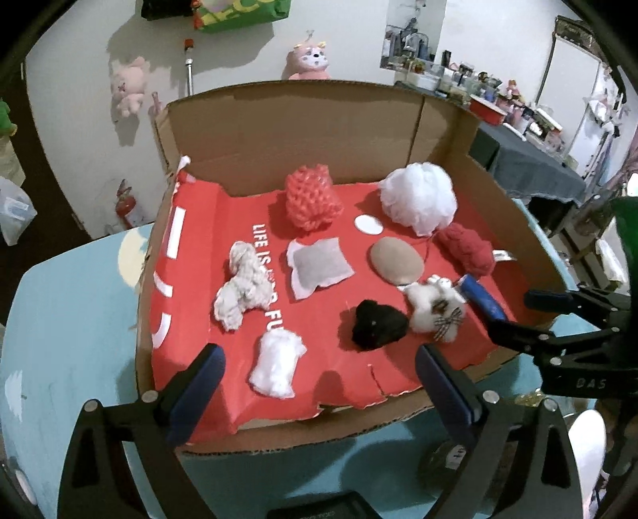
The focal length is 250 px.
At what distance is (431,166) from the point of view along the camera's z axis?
9.12 inches

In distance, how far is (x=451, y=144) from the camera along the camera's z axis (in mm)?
272

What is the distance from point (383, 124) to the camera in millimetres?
239

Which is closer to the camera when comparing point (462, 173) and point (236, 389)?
point (236, 389)

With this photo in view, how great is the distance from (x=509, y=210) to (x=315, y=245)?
8.95 inches

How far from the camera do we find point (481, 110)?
2.117 feet

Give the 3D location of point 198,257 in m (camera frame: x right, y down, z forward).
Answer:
(-0.104, -0.017, 0.193)

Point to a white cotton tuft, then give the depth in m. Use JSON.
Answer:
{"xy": [277, 369], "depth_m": 0.151}

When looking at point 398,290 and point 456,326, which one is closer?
point 456,326

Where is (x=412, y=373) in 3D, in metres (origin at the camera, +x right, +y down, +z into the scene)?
(0.072, 0.074, 0.168)

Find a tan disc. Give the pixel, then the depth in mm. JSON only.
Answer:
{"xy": [397, 262], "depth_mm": 221}

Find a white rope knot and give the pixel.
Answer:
(241, 292)

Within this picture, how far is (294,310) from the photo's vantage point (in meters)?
0.20

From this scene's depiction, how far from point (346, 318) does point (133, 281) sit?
221 mm

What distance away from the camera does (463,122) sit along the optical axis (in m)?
0.23

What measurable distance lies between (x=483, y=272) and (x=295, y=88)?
0.876ft

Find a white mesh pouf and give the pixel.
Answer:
(419, 198)

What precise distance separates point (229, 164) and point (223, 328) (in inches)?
6.97

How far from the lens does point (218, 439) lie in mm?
121

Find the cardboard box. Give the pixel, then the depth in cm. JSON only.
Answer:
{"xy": [279, 120], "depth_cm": 21.2}

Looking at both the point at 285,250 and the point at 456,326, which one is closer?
the point at 456,326

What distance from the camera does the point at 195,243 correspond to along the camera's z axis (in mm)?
198

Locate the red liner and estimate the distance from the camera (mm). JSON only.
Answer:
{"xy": [191, 248], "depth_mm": 193}
